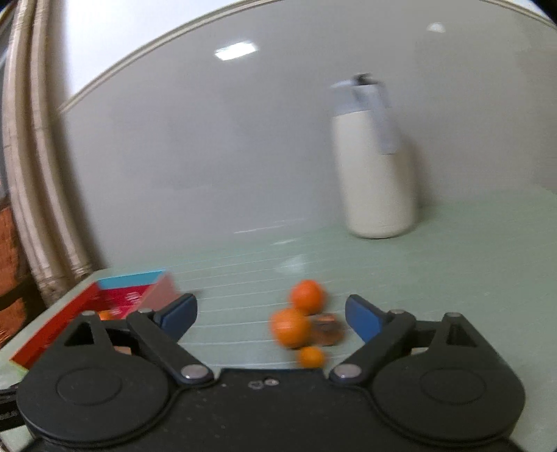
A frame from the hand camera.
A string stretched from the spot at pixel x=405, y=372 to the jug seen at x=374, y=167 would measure 35.5 centimeters.
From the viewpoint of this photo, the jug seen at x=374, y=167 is 35.6 centimeters away.
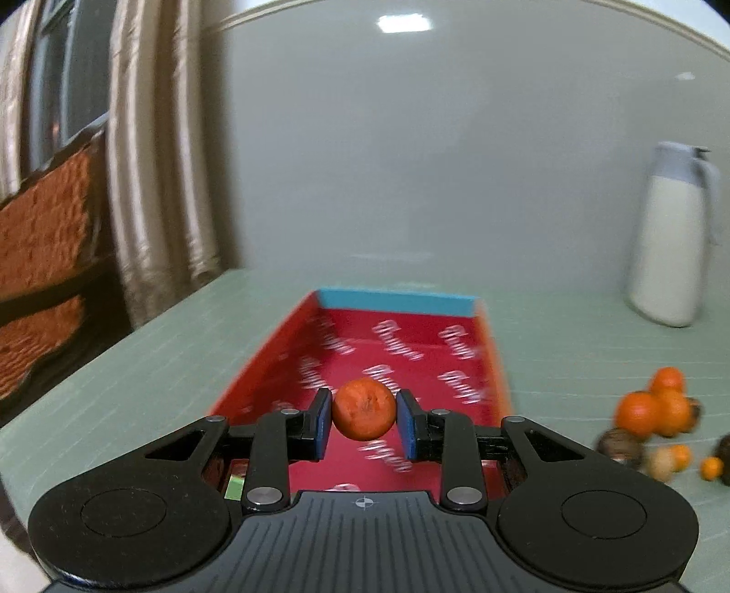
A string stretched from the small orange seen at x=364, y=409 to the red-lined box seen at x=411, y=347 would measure 22.0 centimeters.
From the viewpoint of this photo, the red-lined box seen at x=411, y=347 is 34.2 centimeters away.
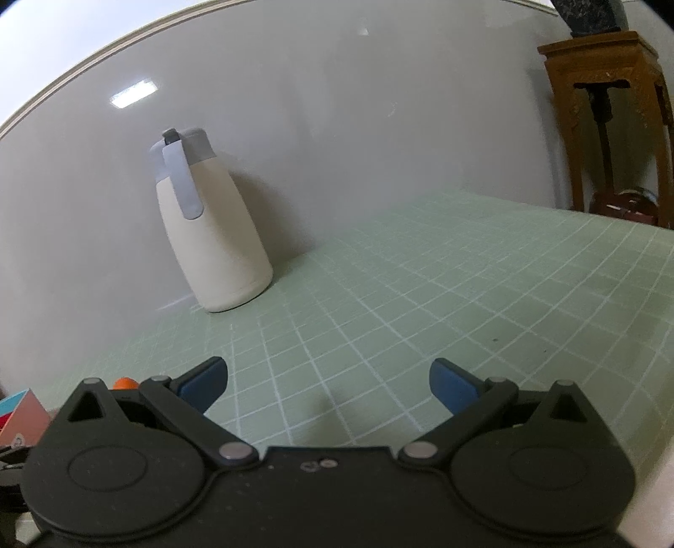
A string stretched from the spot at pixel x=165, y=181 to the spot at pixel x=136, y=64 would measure 29.4 centimeters.
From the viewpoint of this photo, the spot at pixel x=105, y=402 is 6.5 centimeters away.
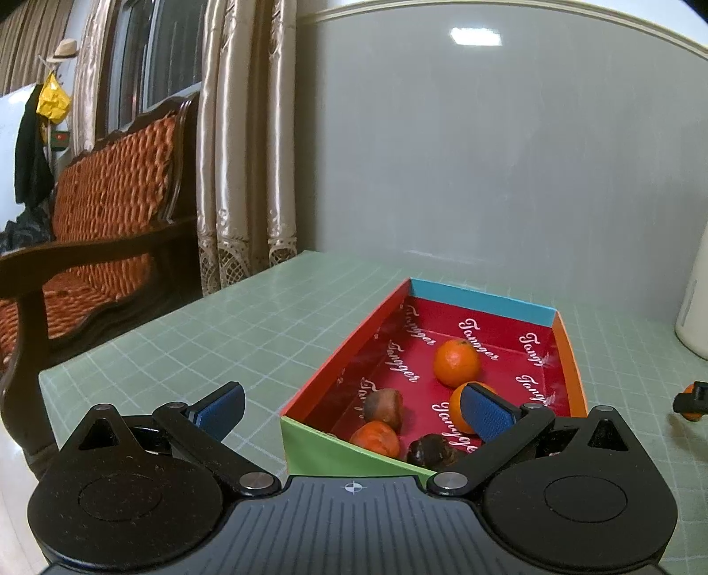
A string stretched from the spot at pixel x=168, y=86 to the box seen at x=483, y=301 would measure 154.3 centimeters.
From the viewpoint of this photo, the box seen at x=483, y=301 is 32.1 centimeters away.
